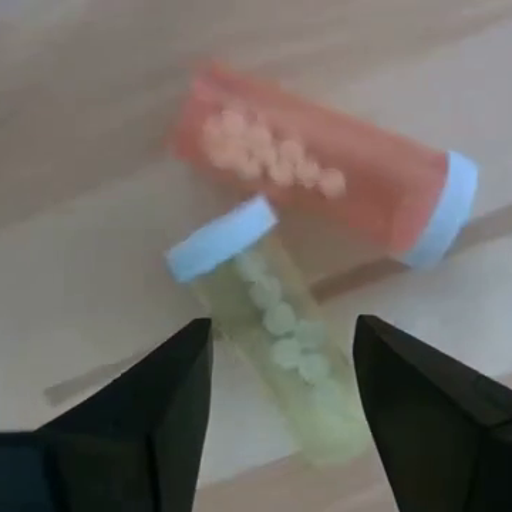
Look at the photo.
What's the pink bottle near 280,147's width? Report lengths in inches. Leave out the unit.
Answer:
1.0
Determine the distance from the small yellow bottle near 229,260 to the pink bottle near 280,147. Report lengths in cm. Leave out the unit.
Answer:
2.9
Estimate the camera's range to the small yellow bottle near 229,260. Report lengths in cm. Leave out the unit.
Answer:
10.9
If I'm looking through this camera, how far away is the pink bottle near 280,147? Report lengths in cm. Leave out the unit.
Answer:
10.8
